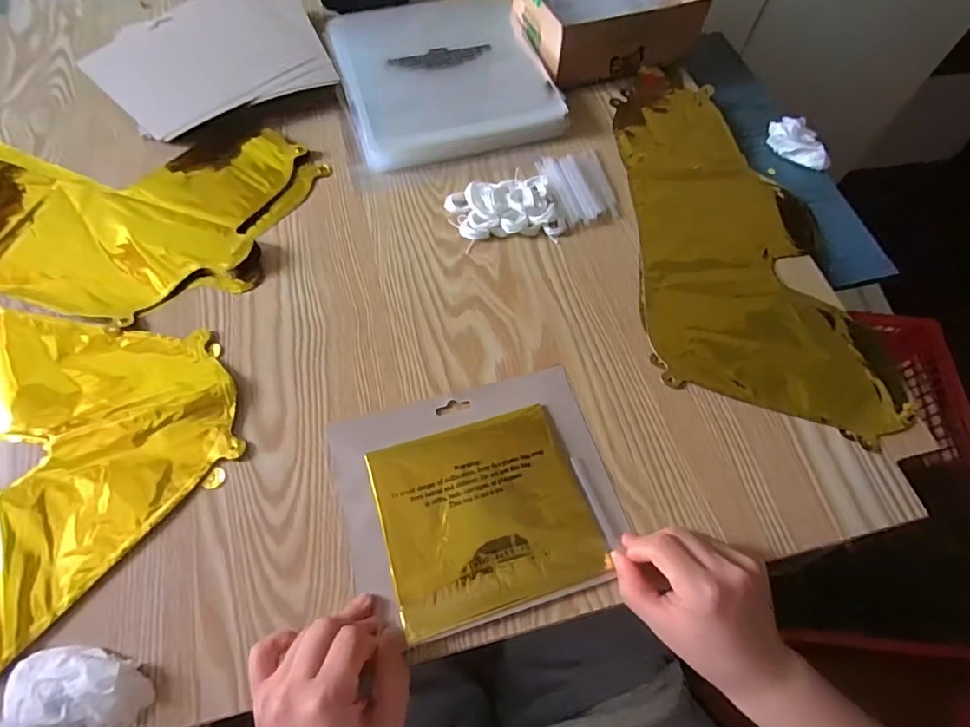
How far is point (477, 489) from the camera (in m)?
0.371
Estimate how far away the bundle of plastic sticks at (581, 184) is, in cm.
50.8
